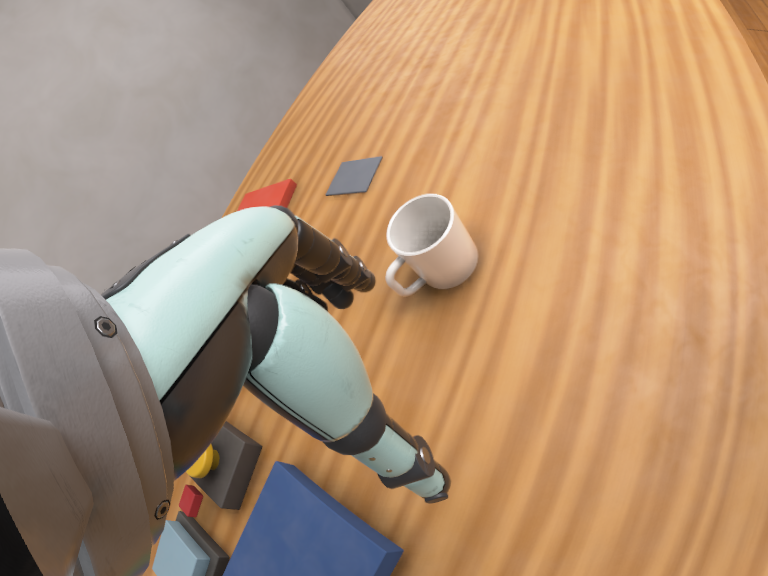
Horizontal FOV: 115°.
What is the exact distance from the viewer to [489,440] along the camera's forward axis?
0.39 metres

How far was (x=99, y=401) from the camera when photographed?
37mm

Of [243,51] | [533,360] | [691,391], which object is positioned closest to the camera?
[691,391]

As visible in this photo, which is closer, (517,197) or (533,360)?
(533,360)

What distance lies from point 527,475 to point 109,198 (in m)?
2.15

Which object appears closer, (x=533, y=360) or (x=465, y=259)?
(x=533, y=360)

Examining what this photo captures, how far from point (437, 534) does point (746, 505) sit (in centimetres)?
33.1

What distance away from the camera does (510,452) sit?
367 mm

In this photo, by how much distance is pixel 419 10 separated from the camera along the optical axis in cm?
103.6

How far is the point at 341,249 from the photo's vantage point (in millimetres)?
178

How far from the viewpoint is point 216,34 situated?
1.92 m

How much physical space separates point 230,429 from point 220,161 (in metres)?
2.02

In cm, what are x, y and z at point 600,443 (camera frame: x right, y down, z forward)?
(21.7, 15.6, 32.0)

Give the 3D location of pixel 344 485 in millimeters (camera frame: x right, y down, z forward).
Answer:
(-51, 255, 448)

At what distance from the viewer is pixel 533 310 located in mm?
427

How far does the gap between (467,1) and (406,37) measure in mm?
226

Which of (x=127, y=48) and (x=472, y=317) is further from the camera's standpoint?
(x=127, y=48)

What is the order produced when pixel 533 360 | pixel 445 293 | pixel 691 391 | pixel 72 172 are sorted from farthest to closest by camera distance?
pixel 72 172
pixel 445 293
pixel 533 360
pixel 691 391

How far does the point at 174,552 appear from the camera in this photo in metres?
0.47

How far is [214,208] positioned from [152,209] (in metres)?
0.41

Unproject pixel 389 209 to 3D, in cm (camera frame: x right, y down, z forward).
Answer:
(0.9, -13.3, 63.9)

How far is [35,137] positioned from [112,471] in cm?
219.8

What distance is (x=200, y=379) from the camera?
0.204 feet
